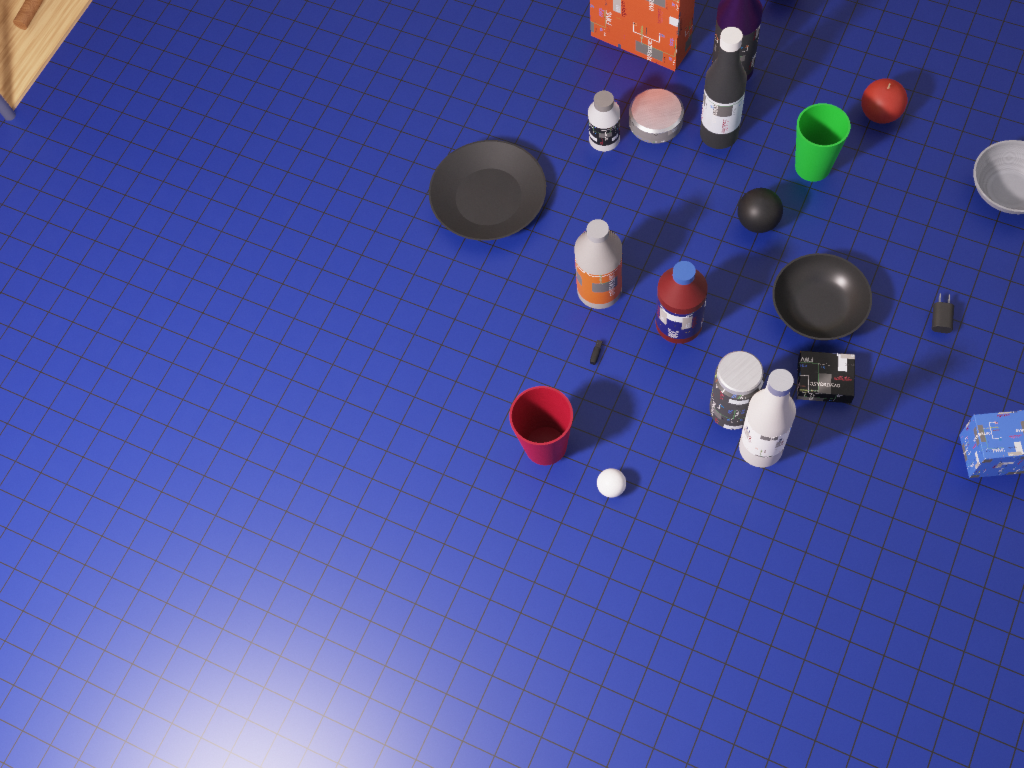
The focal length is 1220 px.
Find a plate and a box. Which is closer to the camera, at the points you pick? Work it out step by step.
Plate: pixel (487, 190), depth ≈ 190.0 cm
Box: pixel (826, 377), depth ≈ 170.3 cm
Compare the depths: 170.3 < 190.0
Closer: box
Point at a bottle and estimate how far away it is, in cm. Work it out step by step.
Position in the image: (681, 303)
Edge pixels: (657, 299), (704, 305)
Apparent size = √((704 - 657)² + (305 - 299)²) = 47 px
Physical size ≈ 6.4 cm
Distance = focal length · physical size / apparent size = 1220 · 6.4 / 47 = 166.1 cm
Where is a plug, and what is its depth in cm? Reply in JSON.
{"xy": [943, 316], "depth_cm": 173.5}
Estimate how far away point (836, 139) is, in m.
1.826
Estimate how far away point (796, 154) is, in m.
1.836
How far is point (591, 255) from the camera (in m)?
1.686
